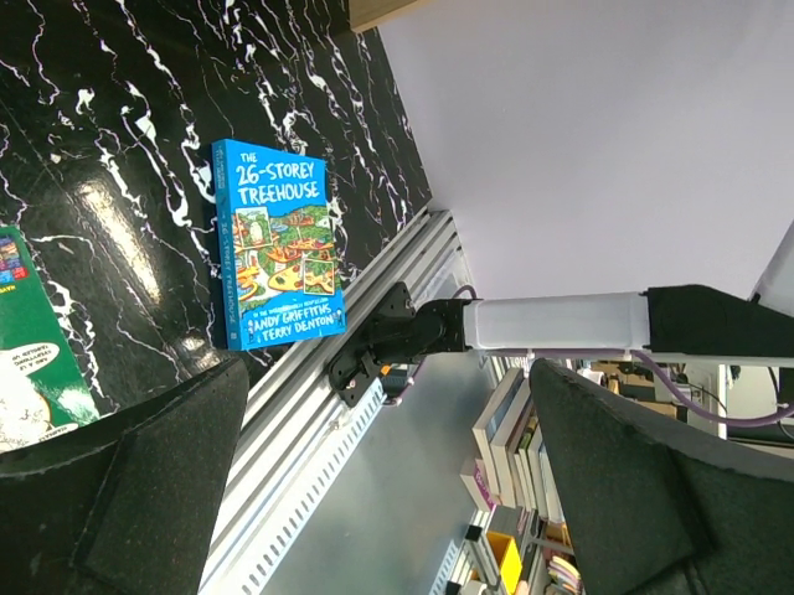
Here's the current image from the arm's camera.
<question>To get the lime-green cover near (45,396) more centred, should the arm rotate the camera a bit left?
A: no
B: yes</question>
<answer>B</answer>
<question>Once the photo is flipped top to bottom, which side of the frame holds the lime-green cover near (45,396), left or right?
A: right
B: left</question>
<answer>B</answer>
